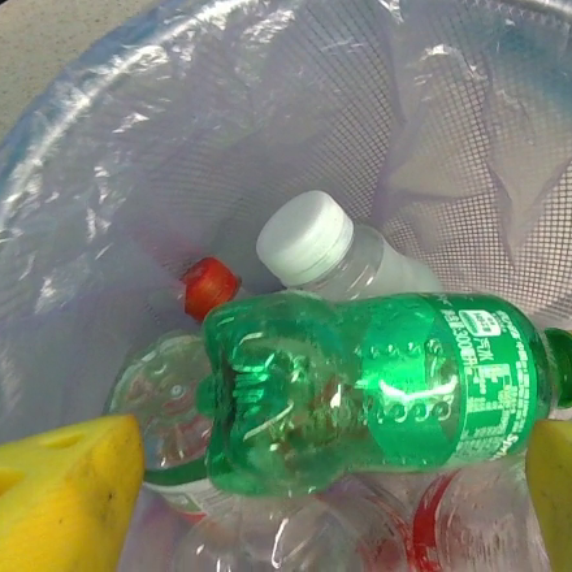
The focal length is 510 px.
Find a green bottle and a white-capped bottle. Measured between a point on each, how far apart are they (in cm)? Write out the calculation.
Green bottle: at (321, 390), depth ≈ 14.3 cm
White-capped bottle: at (324, 254), depth ≈ 19.8 cm
Offset in the image plane ≈ 3.9 cm
Depth offset = 19.8 - 14.3 = 5.5 cm
Distance = √(offset in the image plane² + depth offset²) = √(3.9² + 5.5²) = 6.7 cm
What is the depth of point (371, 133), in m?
0.228
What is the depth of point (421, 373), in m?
0.152
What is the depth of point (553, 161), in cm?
22.7
